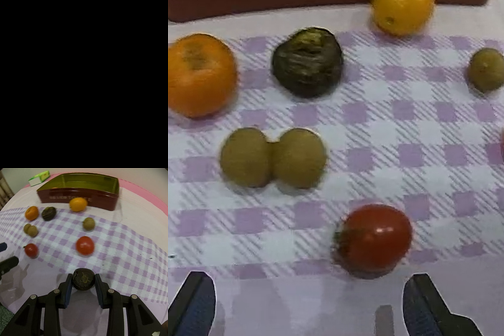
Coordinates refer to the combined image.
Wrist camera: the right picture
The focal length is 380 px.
The red tomato near (374, 239): how wide in inches? Roughly is fine. The red tomato near (374, 239) measures 1 inch across.
